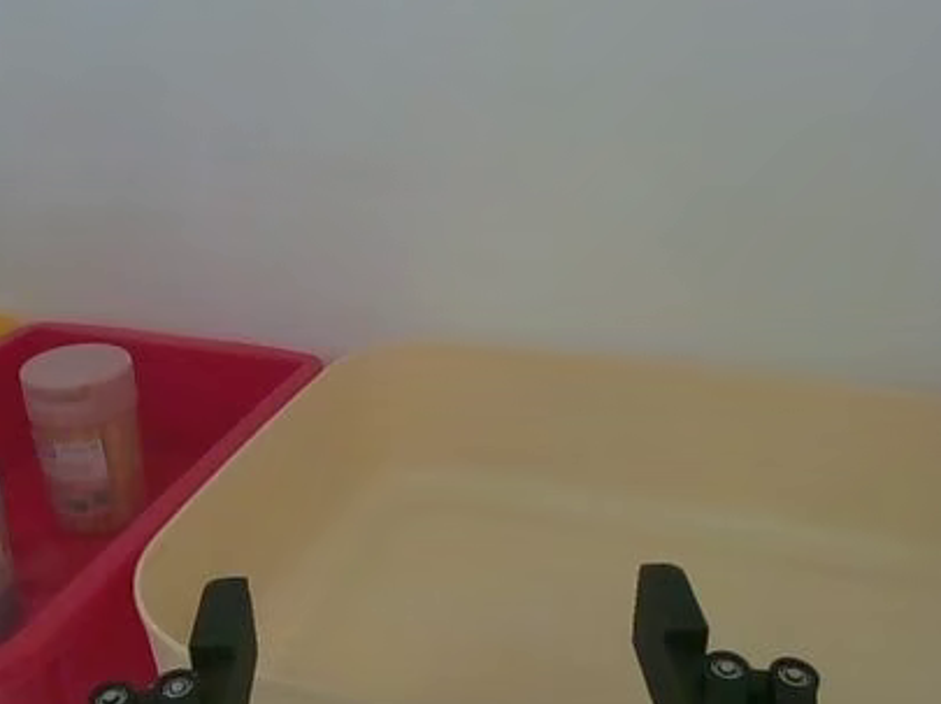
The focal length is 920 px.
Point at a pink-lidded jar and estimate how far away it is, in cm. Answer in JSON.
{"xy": [75, 384], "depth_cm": 39.9}
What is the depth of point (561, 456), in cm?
46.2
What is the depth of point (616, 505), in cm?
45.2
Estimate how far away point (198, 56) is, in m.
0.442
